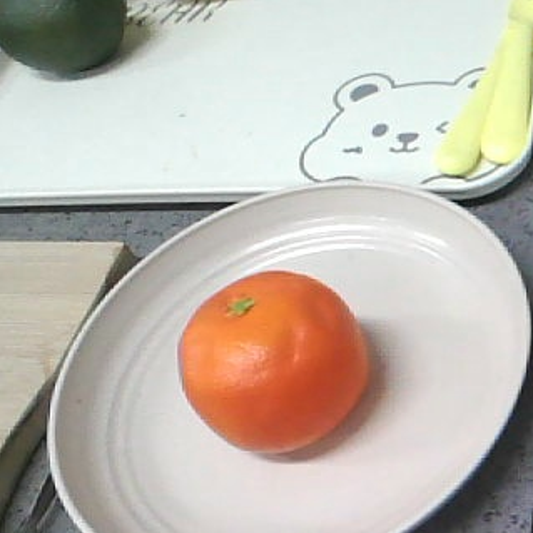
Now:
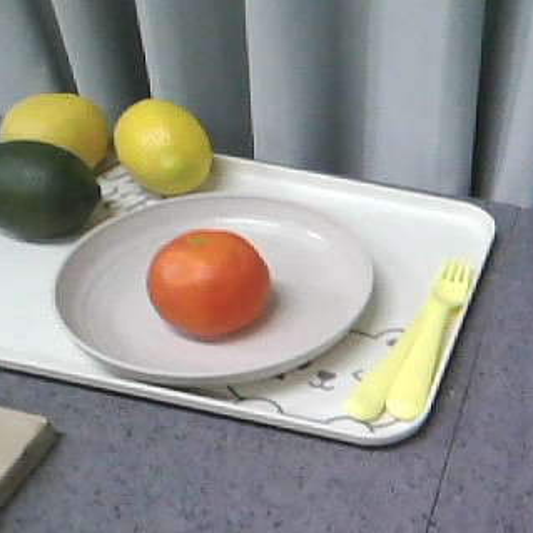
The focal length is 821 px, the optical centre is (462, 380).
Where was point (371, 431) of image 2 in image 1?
[471, 183]
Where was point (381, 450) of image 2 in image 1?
[486, 201]
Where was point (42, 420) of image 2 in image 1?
[119, 244]
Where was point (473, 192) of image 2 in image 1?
out of view
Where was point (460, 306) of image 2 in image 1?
out of view
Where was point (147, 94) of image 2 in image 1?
out of view
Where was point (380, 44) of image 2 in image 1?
out of view
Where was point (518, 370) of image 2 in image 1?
out of view
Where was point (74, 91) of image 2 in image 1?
out of view
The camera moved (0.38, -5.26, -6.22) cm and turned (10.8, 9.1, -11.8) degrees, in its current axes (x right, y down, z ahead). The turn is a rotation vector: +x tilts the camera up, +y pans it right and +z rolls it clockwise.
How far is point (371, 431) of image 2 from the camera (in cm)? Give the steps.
Same point in image 1: (471, 183)
Lens distortion: small
With the camera's turn undone = (471, 183) rotated by (-10.8, -9.1, 11.8) degrees = (366, 332)
Disparity in y = 332 - 431 = -99 px
Pixels from centre = 332 - 380 = -48 px
Depth = (focal length · move down - pixels from centre · move ahead) / disparity = (821 · (-5.26) - (-48) · (-6.22)) / (-99) = (-4318.46 - 298.56) / (-99) = -4617.02 / (-99) = 46.6 cm
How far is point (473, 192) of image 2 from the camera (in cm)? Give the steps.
Same point in image 1: out of view, so can't triangulate
Estimated depth ≈ 70.7 cm
